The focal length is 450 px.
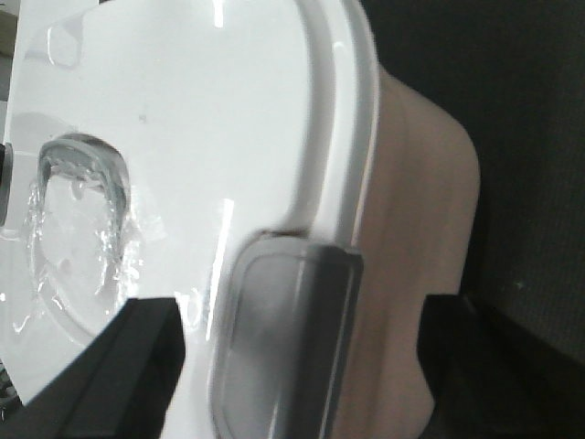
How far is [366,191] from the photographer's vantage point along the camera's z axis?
4.66 inches

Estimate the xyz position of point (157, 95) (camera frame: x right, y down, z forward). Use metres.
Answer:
(-0.051, -0.041, 0.172)

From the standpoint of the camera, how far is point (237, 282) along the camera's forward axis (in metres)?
0.127

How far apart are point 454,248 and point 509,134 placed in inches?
2.59

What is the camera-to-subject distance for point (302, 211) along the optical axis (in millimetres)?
116

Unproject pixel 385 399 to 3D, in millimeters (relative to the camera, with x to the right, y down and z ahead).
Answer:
(37, 78, 181)

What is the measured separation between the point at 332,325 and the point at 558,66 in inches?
6.99

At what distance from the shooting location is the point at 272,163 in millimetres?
121

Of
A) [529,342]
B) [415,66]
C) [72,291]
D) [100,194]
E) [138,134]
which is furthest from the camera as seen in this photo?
[415,66]

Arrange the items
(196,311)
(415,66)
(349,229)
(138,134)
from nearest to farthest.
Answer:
(349,229)
(196,311)
(138,134)
(415,66)

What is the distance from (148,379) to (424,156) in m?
0.132

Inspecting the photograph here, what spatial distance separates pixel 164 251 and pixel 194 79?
61mm

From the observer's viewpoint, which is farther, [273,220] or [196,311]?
[196,311]

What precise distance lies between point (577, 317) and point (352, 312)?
136mm

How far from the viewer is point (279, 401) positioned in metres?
0.113

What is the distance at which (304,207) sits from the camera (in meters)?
0.116

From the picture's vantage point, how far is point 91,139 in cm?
21.9

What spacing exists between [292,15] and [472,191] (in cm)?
13.6

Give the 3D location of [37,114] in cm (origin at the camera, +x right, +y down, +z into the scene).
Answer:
(-16.2, -5.7, 29.0)

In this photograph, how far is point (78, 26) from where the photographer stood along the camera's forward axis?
247 mm

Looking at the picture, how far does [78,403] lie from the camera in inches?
2.85

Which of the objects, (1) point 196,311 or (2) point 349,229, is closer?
(2) point 349,229

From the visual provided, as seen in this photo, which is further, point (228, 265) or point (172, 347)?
point (228, 265)
